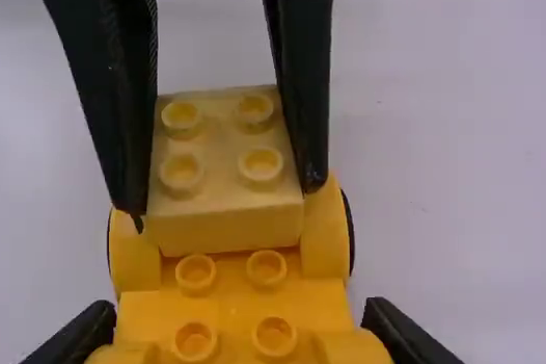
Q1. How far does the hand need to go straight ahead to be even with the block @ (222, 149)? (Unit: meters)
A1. 0.016 m

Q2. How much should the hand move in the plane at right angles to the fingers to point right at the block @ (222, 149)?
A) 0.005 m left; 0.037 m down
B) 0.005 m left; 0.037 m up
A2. B

